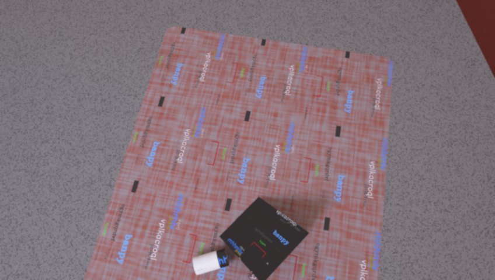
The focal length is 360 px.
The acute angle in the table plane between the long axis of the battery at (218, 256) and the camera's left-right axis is 16°.
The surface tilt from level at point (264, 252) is 45°.
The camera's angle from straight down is 20°.
